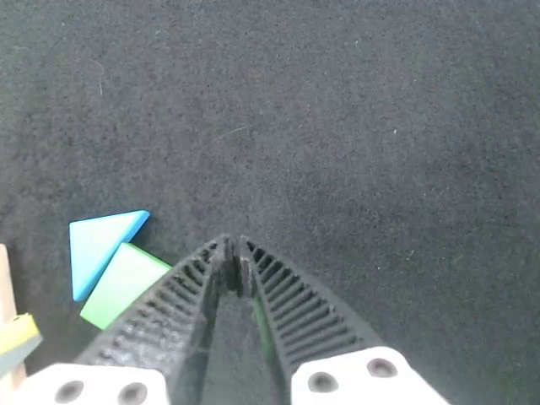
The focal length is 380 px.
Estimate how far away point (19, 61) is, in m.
0.20
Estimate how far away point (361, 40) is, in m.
0.18
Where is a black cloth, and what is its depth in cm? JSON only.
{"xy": [359, 135], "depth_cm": 17.4}
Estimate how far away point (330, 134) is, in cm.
17.5
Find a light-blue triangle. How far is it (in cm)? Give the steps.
Pixel: (96, 238)
Endpoints: (70, 224), (111, 256)
Apparent size = √((111 - 70)² + (256 - 224)²) = 52 px
Actual size ≈ 2.4 cm
Distance = focal length · actual size / apparent size = 380 · 2.4 / 52 = 17.5 cm
